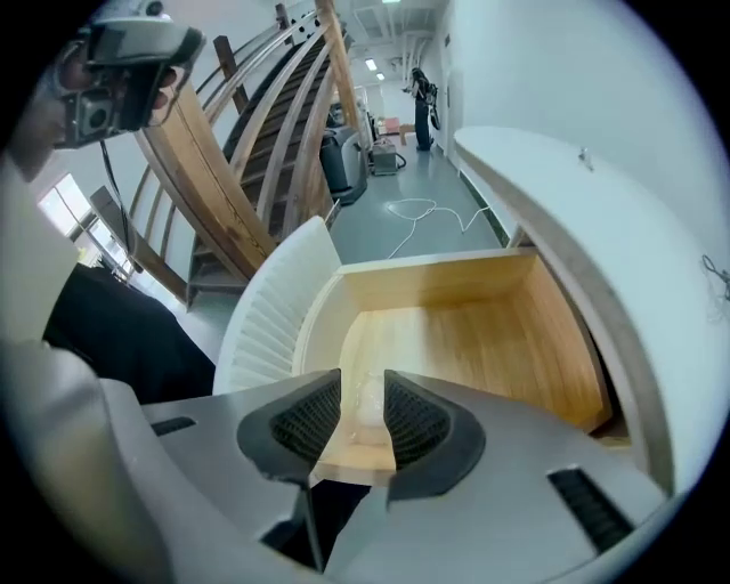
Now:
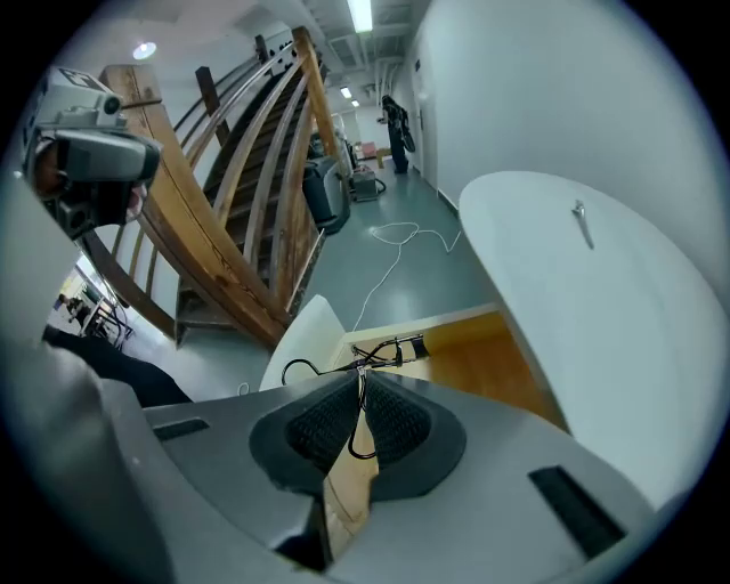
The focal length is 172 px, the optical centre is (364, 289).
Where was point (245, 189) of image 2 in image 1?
[260, 156]
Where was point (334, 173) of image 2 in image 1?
[353, 143]
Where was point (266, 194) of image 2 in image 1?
[281, 158]
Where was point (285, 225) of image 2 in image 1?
[300, 190]
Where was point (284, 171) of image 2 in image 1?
[302, 137]
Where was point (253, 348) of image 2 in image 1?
hidden
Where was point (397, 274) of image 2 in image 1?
[409, 248]
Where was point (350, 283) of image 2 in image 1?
[361, 253]
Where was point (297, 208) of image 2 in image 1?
[312, 174]
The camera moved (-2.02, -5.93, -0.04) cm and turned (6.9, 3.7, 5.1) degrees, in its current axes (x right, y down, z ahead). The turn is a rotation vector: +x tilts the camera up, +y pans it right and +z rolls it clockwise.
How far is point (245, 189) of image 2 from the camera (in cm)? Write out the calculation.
Match in image 1: (260, 156)
Lens distortion: too large to triangulate
Depth ≈ 114.0 cm
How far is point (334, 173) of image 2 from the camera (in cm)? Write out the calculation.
Match in image 1: (353, 143)
Lens distortion: too large to triangulate
Depth ≈ 153.0 cm
